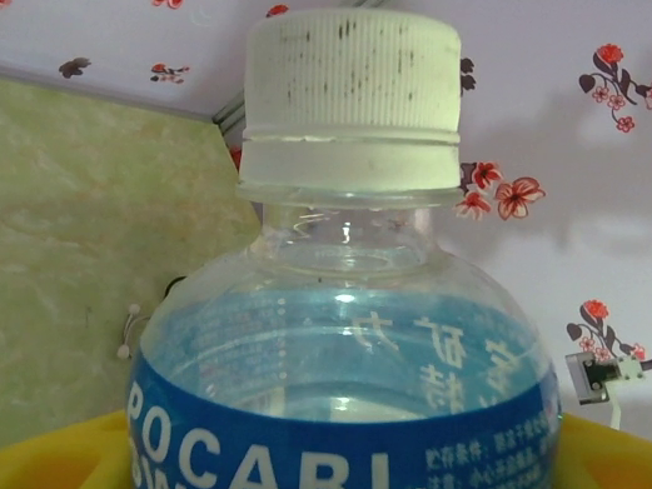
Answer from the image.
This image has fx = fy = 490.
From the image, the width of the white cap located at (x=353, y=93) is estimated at 4 cm.
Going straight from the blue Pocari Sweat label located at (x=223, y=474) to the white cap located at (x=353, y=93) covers 5 cm.
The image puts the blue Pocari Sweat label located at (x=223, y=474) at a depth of 5 cm.
